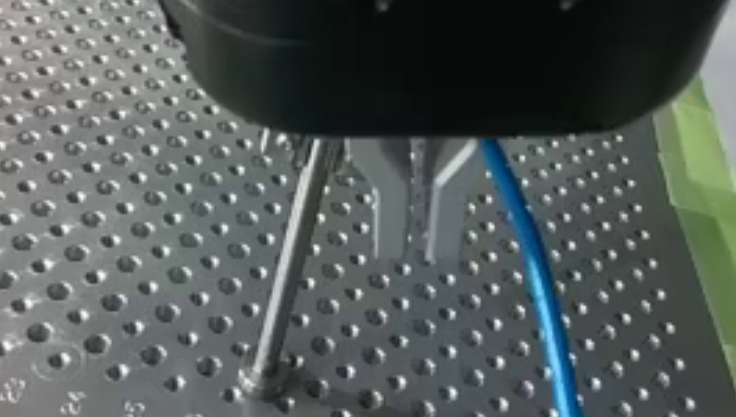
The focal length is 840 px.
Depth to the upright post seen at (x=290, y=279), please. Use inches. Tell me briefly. Looks like 10.5 in.
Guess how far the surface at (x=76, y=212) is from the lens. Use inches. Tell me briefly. Depth: 13.4 in.
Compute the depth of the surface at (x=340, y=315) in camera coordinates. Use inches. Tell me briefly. Depth: 13.2 in.
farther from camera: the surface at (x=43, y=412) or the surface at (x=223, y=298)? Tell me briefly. The surface at (x=223, y=298), by depth.
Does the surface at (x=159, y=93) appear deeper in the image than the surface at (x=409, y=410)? Yes
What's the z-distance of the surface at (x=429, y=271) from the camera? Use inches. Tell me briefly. 14.4 in, roughly.
